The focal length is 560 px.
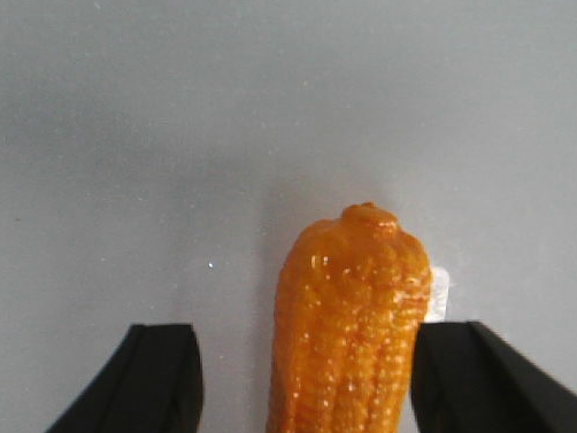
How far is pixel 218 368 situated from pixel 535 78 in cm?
15.2

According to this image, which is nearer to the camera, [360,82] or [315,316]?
[315,316]

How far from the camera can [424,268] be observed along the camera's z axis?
165 millimetres

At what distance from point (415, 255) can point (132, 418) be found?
10.1cm

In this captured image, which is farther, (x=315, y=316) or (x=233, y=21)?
(x=233, y=21)

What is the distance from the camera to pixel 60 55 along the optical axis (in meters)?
0.194

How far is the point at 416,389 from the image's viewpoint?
0.114m

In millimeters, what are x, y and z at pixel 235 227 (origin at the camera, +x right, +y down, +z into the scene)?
(-19, 4, 203)

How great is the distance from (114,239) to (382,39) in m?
0.117

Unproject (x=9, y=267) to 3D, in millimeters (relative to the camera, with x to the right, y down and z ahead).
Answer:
(-99, 18, 204)

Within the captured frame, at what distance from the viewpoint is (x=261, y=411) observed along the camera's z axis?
0.213 m

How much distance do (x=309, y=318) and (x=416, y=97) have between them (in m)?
0.088

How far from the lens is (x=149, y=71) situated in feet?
0.640

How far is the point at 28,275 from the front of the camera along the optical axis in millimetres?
204

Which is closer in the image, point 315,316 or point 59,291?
point 315,316

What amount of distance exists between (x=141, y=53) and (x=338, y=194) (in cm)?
8.3

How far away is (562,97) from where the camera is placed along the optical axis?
0.649 feet

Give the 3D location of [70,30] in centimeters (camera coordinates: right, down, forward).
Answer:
(-7.4, -6.3, 19.3)

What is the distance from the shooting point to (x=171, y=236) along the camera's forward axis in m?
0.203

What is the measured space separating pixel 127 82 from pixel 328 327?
0.355ft

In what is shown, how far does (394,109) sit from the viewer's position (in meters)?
0.197
